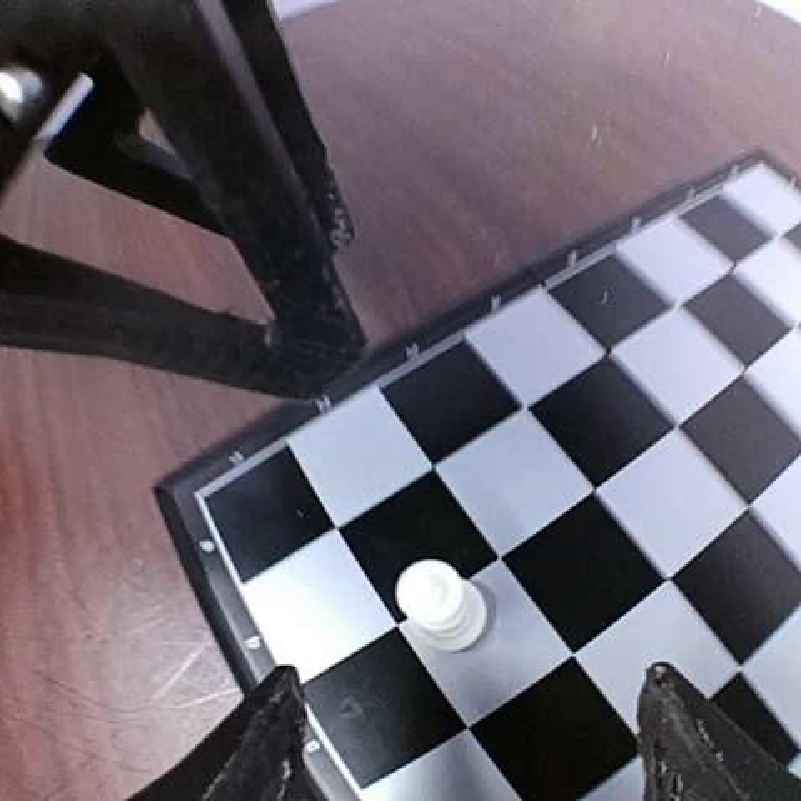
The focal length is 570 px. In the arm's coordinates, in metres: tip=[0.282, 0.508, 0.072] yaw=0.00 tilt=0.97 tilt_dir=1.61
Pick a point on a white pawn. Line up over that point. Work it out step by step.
White pawn: pixel (443, 604)
Where the gripper would land: (481, 702)
Gap right in the picture ≈ -0.005 m
Gap up in the picture ≈ 0.018 m
Picture right, in the arm's axes = (cos(yaw), sin(yaw)) = (cos(0.00), sin(0.00)) = (1.000, 0.000)
Picture up, in the arm's axes = (-sin(yaw), cos(yaw)) = (0.000, 1.000)
Move = gap right × picture right + gap up × picture up = -0.005 × (1.000, 0.000) + 0.018 × (0.000, 1.000) = (-0.005, 0.018) m
Target = tip + move = (0.282, 0.508) + (-0.005, 0.018) = (0.277, 0.526) m
Distance to move = √((-0.005)² + 0.018²) = 0.019 m
Lined up before the move (within 0.02 m)? 0.019 < 0.02, so yes
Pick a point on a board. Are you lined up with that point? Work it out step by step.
Board: pixel (695, 446)
Where the gripper would land: (481, 702)
Gap right in the picture ≈ 0.063 m
Gap up in the picture ≈ 0.066 m
Picture right, in the arm's axes = (cos(yaw), sin(yaw)) = (cos(0.00), sin(0.00)) = (1.000, 0.000)
Picture up, in the arm's axes = (-sin(yaw), cos(yaw)) = (0.000, 1.000)
Move = gap right × picture right + gap up × picture up = 0.063 × (1.000, 0.000) + 0.066 × (0.000, 1.000) = (0.063, 0.066) m
Target = tip + move = (0.282, 0.508) + (0.063, 0.066) = (0.345, 0.574) m
Distance to move = √(0.063² + 0.066²) = 0.091 m
Lined up (within 0.02 m)? 0.091 ≥ 0.02, so no
